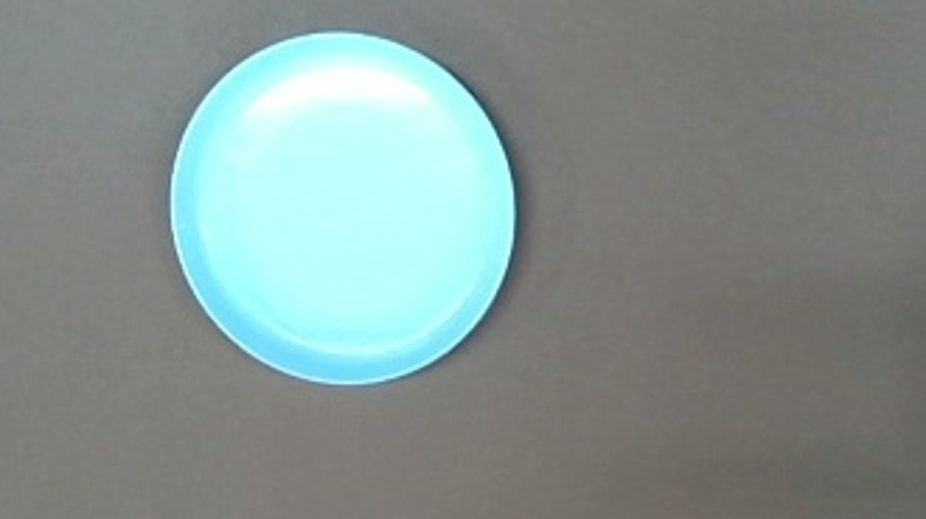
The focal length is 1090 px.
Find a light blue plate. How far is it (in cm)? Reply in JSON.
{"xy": [343, 189], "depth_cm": 58.6}
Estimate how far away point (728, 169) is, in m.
0.58
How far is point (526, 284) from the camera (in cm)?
60.0
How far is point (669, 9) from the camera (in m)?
0.56
